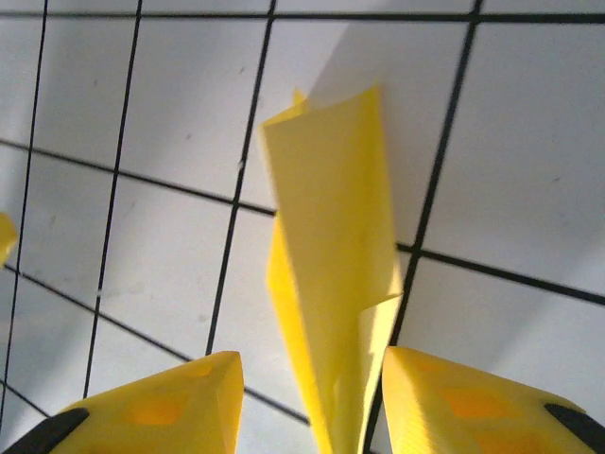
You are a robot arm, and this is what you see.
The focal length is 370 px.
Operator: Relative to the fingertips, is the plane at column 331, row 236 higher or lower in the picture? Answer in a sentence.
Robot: The plane at column 331, row 236 is higher in the picture.
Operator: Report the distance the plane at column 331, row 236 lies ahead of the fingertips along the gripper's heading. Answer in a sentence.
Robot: Along the gripper's pointing direction, the plane at column 331, row 236 lies ahead of the fingertips by 5.9 cm.
